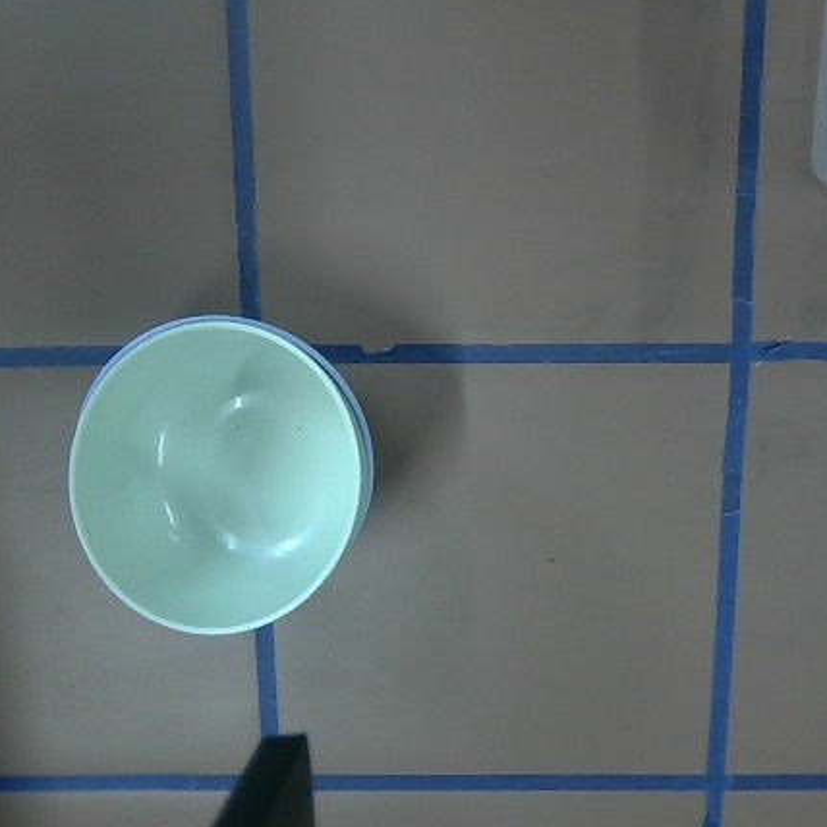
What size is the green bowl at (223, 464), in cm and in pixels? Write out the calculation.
Real size ≈ 14.1 cm
Edges: (221, 317), (221, 632)
Size in the image = 632 - 317 = 315 px
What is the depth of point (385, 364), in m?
0.450
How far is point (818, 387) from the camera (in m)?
0.450
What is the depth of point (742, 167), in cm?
42.9
